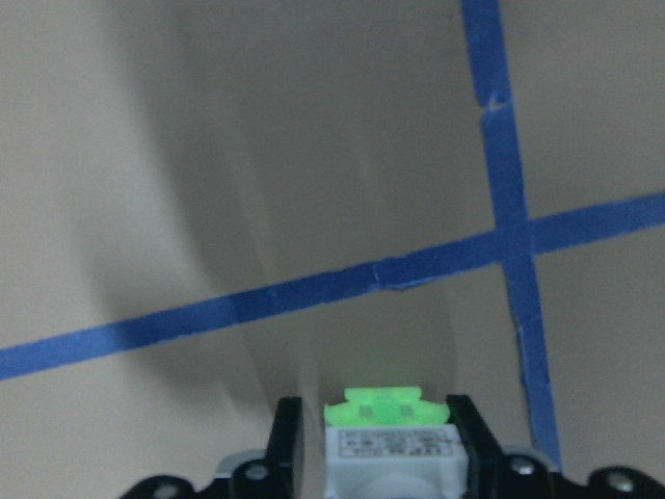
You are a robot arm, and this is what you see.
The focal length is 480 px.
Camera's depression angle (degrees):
76
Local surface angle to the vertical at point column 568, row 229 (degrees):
90
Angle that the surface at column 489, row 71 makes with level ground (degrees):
0
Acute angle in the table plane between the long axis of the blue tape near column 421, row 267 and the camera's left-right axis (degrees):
15
